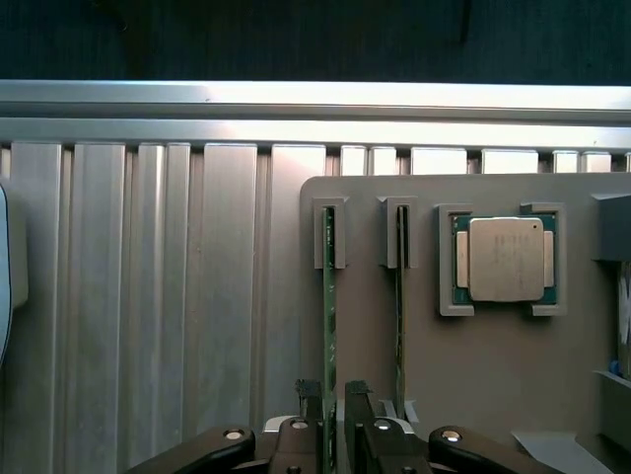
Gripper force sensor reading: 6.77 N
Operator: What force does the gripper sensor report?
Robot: The gripper sensor reports a force of 6.77 N.
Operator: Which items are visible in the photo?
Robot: The photo shows a black gripper, two thin upright circuit boards in slots, a computer processor, a grey holder and a ridged metallic surface.
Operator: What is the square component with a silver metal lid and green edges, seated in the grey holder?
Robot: A computer processor
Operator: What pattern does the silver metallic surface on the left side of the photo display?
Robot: The surface displays a pattern of parallel vertical ridges and grooves.
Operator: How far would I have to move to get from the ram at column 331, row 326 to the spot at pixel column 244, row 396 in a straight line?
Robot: 7.1 centimetres.
